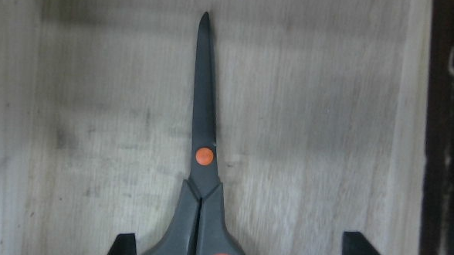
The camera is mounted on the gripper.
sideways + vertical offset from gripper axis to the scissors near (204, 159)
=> Move 1.5 centimeters to the left and 2.8 centimeters up.
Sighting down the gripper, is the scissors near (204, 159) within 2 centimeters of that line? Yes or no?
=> No
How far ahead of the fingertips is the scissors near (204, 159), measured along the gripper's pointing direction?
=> The scissors near (204, 159): 4.4 centimeters.
